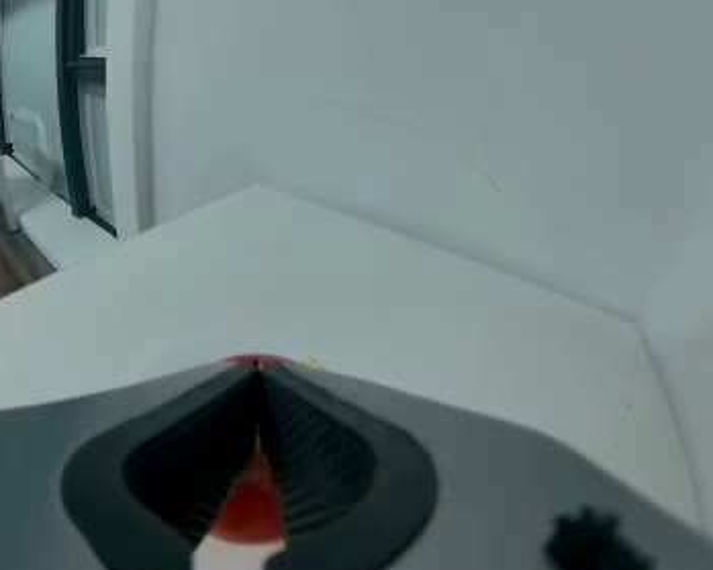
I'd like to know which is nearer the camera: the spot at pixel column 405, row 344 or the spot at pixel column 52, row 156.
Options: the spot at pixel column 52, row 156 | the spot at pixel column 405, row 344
the spot at pixel column 405, row 344
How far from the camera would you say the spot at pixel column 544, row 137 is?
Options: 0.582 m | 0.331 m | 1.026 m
0.331 m
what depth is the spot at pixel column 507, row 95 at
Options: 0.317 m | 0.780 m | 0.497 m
0.317 m
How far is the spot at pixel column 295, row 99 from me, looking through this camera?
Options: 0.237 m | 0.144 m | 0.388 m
0.388 m
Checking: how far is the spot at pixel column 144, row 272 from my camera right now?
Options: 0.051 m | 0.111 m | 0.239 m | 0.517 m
0.239 m
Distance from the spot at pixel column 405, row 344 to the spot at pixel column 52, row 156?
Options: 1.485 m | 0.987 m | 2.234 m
2.234 m
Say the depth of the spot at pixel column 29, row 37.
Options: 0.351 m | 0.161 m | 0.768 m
0.768 m
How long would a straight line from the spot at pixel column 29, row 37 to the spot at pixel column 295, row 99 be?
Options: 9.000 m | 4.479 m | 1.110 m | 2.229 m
2.229 m
